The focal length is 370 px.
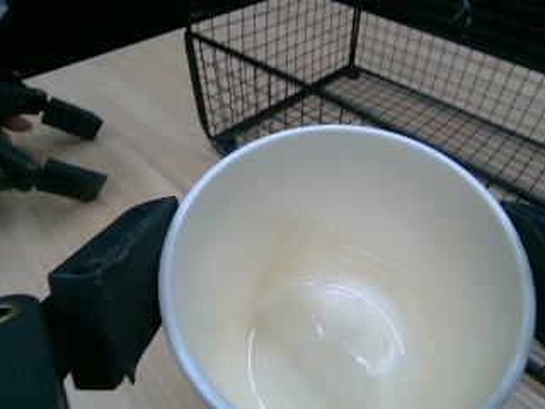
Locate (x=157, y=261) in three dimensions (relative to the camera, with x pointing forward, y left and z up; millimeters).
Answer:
(80, 24, -12)

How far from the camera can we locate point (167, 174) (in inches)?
12.00

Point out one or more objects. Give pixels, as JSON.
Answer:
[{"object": "basket wire", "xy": [470, 109]}]

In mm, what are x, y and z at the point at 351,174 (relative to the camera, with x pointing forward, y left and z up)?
(100, -22, 8)

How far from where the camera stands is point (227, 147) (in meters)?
0.32

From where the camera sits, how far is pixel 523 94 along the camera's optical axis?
14.55 inches

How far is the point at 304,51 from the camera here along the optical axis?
0.45 meters

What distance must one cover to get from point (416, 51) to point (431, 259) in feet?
1.40

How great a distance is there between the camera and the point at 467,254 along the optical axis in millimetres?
86

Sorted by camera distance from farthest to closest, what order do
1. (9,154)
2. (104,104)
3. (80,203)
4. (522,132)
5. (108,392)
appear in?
(104,104) → (522,132) → (80,203) → (9,154) → (108,392)

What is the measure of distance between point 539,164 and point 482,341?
11.33 inches

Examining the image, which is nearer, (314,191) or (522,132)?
(314,191)

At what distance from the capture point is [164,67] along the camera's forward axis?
429 mm

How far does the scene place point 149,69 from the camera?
425mm

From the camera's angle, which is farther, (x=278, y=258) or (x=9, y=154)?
(x=9, y=154)

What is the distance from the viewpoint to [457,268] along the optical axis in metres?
0.09

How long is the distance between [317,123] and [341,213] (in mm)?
256

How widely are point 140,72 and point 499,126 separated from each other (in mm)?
376
